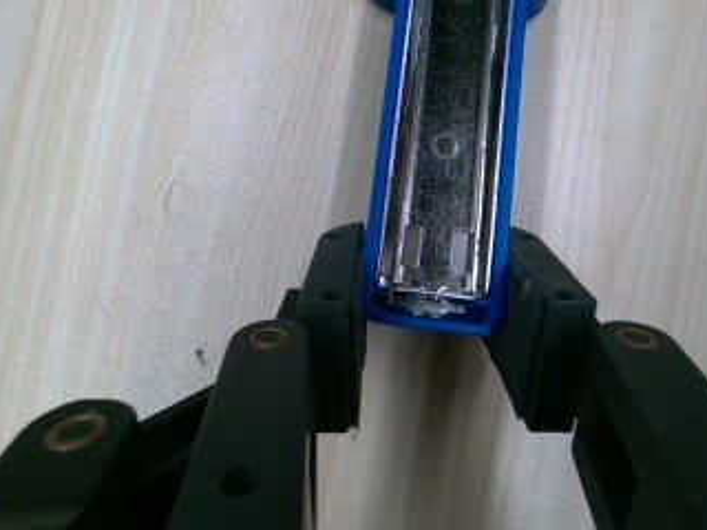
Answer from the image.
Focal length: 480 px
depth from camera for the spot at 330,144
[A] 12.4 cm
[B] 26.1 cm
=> [A] 12.4 cm
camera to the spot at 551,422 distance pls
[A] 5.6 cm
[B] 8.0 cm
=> [B] 8.0 cm
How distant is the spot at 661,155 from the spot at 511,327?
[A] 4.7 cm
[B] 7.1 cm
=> [B] 7.1 cm
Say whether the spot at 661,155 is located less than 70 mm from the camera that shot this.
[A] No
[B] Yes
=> [A] No
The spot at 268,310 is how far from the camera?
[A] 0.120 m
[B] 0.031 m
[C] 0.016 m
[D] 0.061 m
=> [A] 0.120 m
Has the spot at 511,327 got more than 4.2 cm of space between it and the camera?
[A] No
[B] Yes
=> [B] Yes
